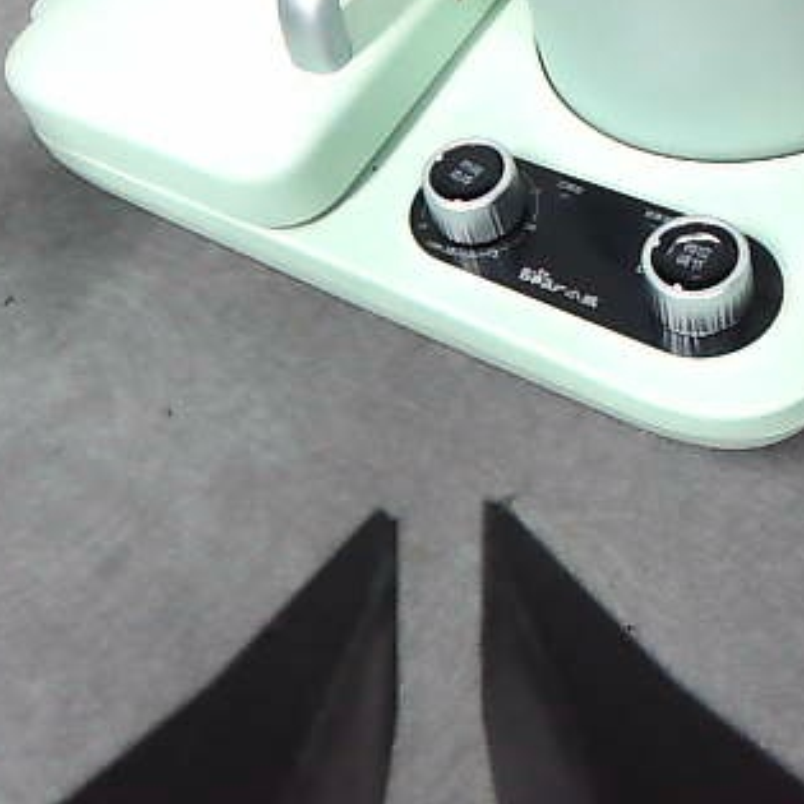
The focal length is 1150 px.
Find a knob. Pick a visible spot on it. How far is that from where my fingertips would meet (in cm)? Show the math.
Where the fingertips would meet: pixel (443, 548), depth ~ 12.3 cm
Knob: pixel (473, 179), depth ~ 38.9 cm
Forward = object depth - fingertip depth = 38.9 - 12.3 = 26.6 cm
Right of the fingertips ~ 1.2 cm
Down from the fingertips ~ -6.1 cm
Straight-line distance = sqrt(forward**2 + right**2 + down**2) = sqrt(26.6**2 + 1.2**2 + (-6.1)**2) = 27.3 cm
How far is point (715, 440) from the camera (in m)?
0.355
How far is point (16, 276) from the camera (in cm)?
51.4
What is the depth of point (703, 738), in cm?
7.8
